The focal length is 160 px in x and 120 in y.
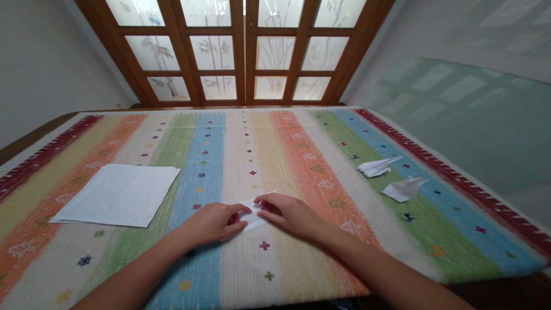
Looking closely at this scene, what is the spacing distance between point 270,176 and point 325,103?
2.363m

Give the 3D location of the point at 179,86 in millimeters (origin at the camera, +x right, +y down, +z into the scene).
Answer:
(-1154, -1090, 1869)

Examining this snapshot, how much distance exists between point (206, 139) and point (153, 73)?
6.353ft

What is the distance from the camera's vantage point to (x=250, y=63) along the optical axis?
183.6cm

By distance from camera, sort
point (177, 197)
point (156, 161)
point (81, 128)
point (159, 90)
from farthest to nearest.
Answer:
point (159, 90)
point (81, 128)
point (156, 161)
point (177, 197)

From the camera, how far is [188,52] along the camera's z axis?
160.2 centimetres

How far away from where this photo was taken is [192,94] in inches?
78.08

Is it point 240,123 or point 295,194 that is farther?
point 240,123

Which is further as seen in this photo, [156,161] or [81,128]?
[81,128]

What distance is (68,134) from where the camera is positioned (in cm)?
52.0

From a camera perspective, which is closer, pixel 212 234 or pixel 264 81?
pixel 212 234

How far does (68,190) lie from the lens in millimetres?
342

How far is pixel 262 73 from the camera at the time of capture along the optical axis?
1949mm

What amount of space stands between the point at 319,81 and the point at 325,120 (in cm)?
169.7

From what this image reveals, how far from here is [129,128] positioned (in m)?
0.584

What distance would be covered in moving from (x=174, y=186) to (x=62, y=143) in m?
0.540

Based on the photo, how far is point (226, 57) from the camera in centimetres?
174.8

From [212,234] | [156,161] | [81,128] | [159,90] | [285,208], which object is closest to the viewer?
[212,234]

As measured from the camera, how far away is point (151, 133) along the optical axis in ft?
1.855

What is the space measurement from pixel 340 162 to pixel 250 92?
2.040m

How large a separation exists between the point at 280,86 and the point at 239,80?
1.681ft

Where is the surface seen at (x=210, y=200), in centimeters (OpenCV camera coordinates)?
(-16.1, 15.2, 37.8)

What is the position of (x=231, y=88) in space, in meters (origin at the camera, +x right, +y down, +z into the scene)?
(-0.555, -1.092, 2.043)
